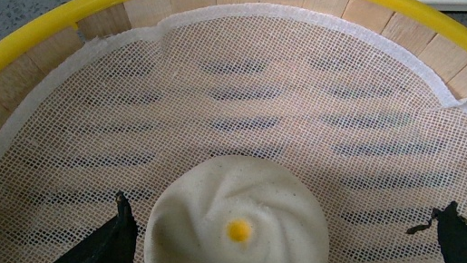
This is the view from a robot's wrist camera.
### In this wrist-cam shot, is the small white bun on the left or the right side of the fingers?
left

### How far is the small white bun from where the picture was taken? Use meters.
0.093m

